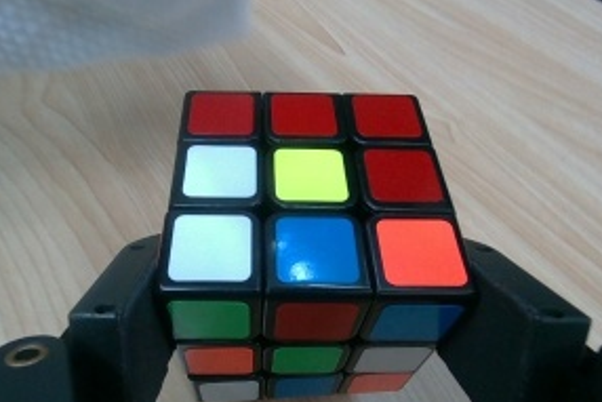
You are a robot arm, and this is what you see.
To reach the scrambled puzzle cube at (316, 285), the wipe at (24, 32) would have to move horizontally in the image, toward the right.
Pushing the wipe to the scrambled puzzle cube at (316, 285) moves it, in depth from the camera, closer
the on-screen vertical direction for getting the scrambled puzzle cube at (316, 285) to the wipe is up
